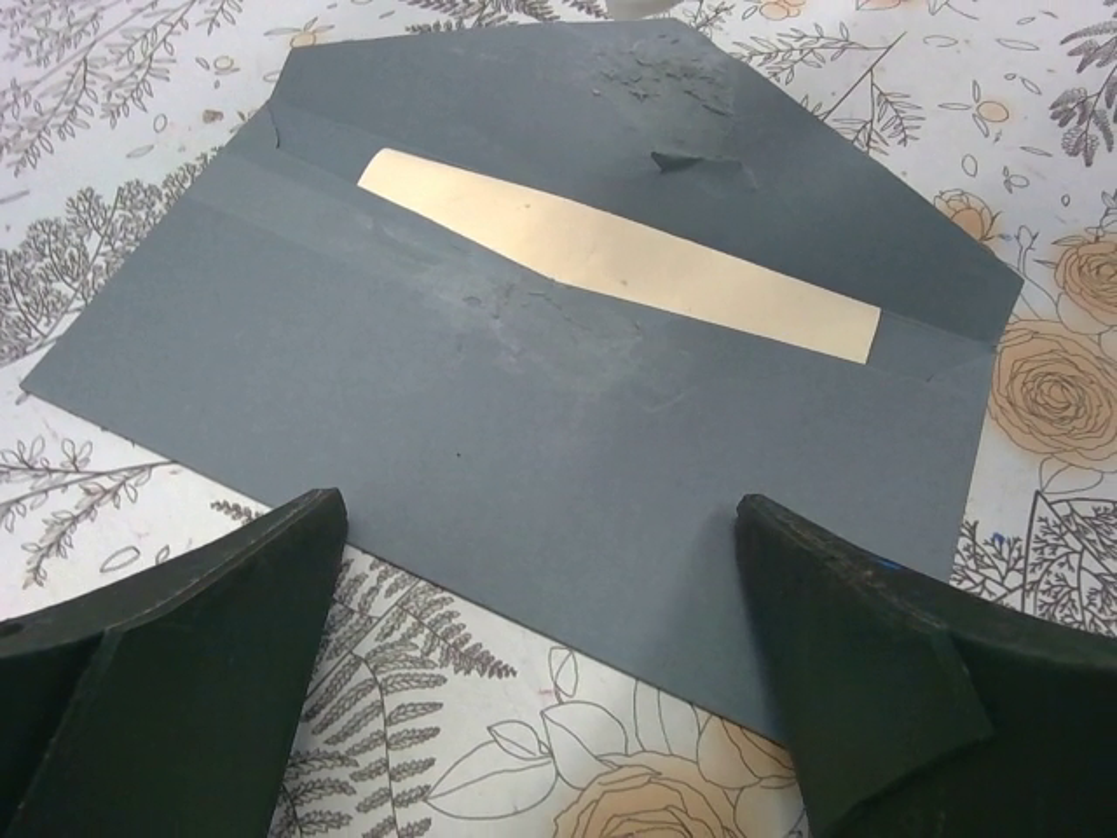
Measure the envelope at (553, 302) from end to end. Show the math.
Physical span ≈ 22.1 cm
Edge pixels: (227, 147), (966, 498)
Span in pixels = sqrt((966 - 227)^2 + (498 - 147)^2) = 818 px
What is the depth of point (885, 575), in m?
0.10
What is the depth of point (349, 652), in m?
0.14
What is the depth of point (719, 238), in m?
0.19
